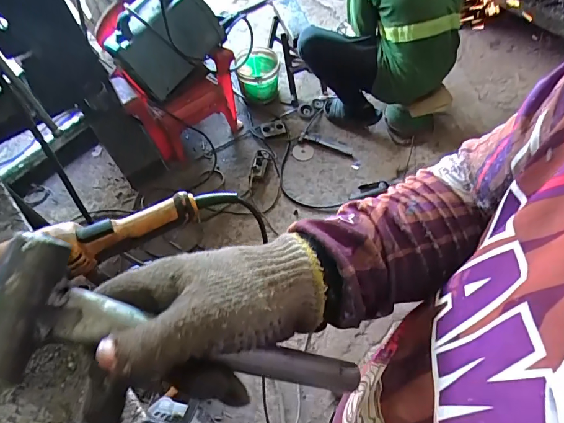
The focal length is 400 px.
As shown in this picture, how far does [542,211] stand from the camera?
217 millimetres

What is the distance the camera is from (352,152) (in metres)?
1.634

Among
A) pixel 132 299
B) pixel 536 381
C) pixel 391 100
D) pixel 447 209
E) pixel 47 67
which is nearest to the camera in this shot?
pixel 536 381

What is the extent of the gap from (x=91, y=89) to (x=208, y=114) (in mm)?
466

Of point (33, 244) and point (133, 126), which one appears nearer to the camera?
point (33, 244)

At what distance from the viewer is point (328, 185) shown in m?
1.547

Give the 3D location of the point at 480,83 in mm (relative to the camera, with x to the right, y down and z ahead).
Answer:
(868, -561, 1744)

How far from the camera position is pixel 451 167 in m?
0.328

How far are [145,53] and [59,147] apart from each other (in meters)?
0.594

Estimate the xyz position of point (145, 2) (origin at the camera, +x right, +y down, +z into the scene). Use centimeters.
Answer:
(-45.0, -68.9, 131.1)

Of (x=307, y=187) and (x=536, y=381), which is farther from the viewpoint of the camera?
(x=307, y=187)

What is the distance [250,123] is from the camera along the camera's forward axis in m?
1.669

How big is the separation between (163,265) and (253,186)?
1.322 metres

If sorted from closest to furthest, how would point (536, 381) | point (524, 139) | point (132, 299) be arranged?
1. point (536, 381)
2. point (132, 299)
3. point (524, 139)

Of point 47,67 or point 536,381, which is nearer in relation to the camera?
point 536,381

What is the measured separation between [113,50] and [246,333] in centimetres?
135.9

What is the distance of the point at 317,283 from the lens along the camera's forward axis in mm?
247

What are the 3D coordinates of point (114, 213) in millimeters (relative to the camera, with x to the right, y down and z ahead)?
(-630, 6, 1496)

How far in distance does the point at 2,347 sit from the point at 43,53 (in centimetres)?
135.5

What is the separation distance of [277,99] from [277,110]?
2.04 inches

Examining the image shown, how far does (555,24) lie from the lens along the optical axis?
1631mm

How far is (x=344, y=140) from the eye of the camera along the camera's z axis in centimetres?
163.5

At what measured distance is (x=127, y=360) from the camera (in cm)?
19.3
